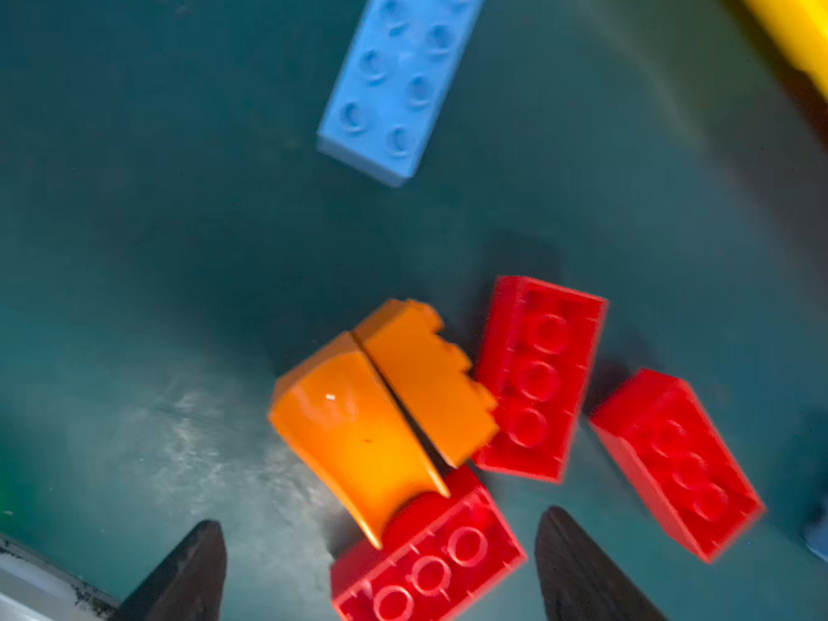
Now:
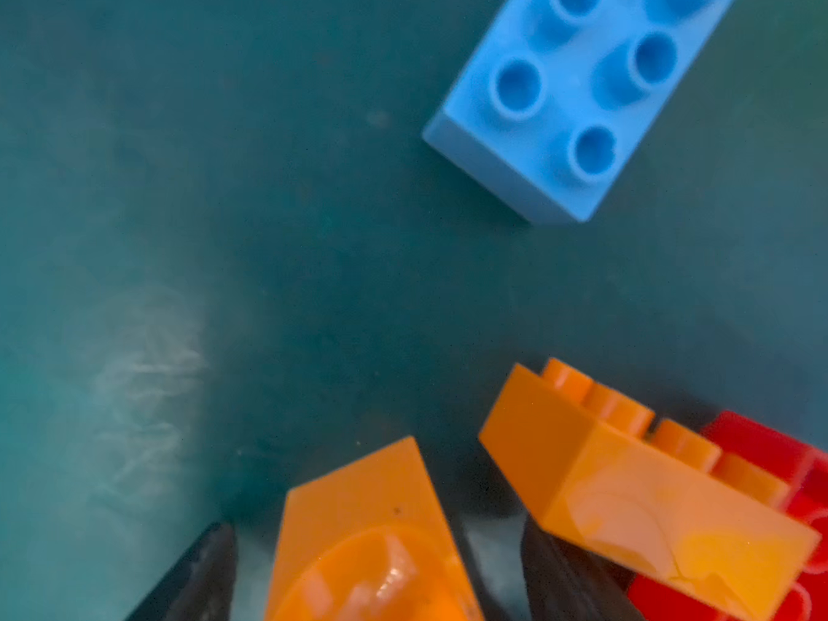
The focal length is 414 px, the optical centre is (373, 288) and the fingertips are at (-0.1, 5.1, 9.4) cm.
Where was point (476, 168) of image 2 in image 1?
[349, 160]
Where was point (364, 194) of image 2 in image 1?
[290, 187]
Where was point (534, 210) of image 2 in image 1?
[385, 178]
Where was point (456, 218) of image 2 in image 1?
[346, 192]
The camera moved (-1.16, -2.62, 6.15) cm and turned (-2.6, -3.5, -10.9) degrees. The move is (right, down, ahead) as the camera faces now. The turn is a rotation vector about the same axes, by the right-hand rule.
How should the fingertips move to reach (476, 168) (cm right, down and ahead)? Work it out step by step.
In image 1: (349, 160)
Lens distortion: small
With the camera's turn undone = (349, 160) rotated by (2.6, 3.5, 10.9) degrees = (401, 139)
Disparity in x = 401 − 476 = -75 px
Pixels from centre = 401 − 373 = 28 px
Depth = (focal length × move right − pixels from centre × move ahead) ÷ disparity = (414 × (-1.16) − 28 × 6.15) ÷ (-75) = (-480.24 − 172.2) ÷ (-75) = -652.44 ÷ (-75) = 8.7 cm
Right of the camera = (x − centre x) × depth ÷ focal length = (476 − 373) × 8.7 ÷ 414 = 2.2 cm
Down from the camera = (y − centre y) × depth ÷ focal length = (168 − 288) × 8.7 ÷ 414 = -2.5 cm
Offset = (right, down, depth) − fingertips = (2.2, -2.5, 8.7) − (-0.1, 5.1, 9.4) = (2.3, -7.6, -0.7) cm
Is that point where the fingertips would close? no
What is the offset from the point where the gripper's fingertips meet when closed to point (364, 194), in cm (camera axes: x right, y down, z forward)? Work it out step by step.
In image 1: (290, 187)
Lens distortion: small, but non-square pixels can throw off triangulation
Depth by eye ≈ 8.8 cm
Right of the camera = (x − centre x) × depth ÷ focal length = (364 − 373) × 8.8 ÷ 414 = -0.2 cm
Down from the camera = (y − centre y) × depth ÷ focal length = (194 − 288) × 8.8 ÷ 414 = -2.0 cm
Offset = (right, down, depth) − fingertips = (-0.2, -2.0, 8.8) − (-0.1, 5.1, 9.4) = (-0.1, -7.1, -0.6) cm
Is that point where the fingertips would close? no
